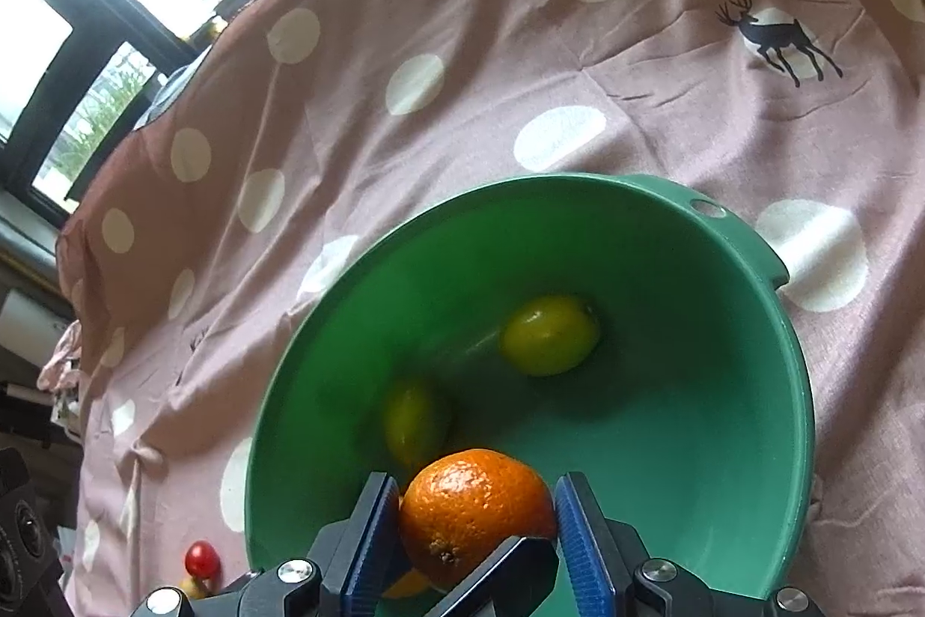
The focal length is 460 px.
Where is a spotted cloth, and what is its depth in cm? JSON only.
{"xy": [721, 22], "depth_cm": 24.8}
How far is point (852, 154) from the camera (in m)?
0.19
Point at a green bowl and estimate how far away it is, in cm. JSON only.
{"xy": [688, 424], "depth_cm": 17.0}
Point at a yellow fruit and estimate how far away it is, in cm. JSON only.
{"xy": [551, 333], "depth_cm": 19.4}
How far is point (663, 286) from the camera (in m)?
0.16
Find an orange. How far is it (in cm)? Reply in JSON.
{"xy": [472, 499], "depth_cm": 11.2}
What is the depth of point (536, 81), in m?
0.33
